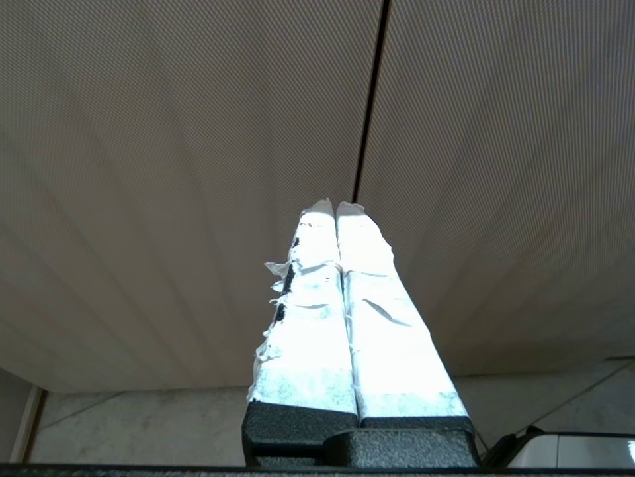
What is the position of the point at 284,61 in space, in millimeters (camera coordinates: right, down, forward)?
(-15, -79, 192)

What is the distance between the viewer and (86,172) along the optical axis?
0.802 ft

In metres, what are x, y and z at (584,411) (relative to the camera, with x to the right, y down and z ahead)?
(0.433, 0.282, 0.709)

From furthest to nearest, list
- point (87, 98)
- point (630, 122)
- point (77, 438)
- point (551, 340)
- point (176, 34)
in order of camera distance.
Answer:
point (77, 438), point (551, 340), point (630, 122), point (87, 98), point (176, 34)

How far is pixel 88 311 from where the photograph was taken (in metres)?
0.407

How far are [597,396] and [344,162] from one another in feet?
2.360

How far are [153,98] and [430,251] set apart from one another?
23.1cm

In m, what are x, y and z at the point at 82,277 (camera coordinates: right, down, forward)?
(-0.196, 0.033, 0.348)

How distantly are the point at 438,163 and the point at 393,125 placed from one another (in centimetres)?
4.4

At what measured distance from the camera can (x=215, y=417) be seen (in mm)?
686

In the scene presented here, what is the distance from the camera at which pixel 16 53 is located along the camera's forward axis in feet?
0.595

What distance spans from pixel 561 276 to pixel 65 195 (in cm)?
41.2

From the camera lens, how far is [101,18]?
6.73 inches

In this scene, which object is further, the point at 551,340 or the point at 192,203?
the point at 551,340

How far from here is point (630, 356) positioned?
30.03 inches

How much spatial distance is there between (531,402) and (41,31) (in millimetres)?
798

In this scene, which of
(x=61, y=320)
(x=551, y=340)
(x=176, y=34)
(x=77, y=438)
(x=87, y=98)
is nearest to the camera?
(x=176, y=34)

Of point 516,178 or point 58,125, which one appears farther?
point 516,178

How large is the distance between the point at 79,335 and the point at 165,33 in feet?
1.283

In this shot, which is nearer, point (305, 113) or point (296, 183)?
point (305, 113)

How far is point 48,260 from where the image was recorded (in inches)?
12.75

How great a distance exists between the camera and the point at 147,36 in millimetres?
178

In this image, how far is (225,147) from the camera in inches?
9.21
